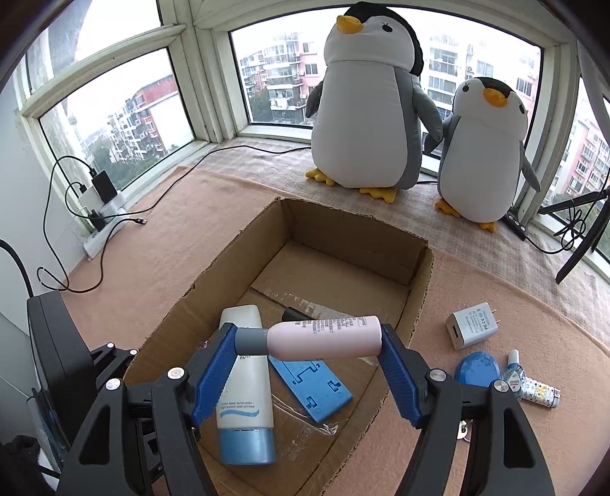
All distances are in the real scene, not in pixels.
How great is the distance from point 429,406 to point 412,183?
32.2cm

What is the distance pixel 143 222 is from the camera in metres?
0.363

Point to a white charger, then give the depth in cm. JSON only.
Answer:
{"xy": [473, 324], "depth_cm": 17.4}

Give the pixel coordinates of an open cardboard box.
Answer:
(419,290)

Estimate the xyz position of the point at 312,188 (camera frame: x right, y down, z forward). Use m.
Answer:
(0.009, -0.120, 0.358)

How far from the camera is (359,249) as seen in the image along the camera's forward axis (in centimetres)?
23.4

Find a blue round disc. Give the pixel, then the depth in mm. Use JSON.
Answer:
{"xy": [477, 368], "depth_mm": 156}

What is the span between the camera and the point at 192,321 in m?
0.193

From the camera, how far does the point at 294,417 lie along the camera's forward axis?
162 mm

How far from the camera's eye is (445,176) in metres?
0.269

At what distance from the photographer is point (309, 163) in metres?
0.411

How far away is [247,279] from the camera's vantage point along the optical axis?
24.4 centimetres

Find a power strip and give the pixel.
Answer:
[103,235]

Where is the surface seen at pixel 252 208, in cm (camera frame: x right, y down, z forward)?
(-8.1, -8.5, 34.0)

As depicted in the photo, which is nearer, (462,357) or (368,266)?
(462,357)

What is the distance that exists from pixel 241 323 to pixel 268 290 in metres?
0.055

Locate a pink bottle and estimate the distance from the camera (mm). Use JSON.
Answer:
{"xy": [324, 338], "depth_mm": 104}

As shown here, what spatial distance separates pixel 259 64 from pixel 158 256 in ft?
1.570

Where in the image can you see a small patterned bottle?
(534, 385)

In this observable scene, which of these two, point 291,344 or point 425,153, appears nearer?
point 291,344

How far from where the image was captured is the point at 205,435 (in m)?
0.155

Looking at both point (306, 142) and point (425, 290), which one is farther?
point (306, 142)

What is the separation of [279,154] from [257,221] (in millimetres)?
292
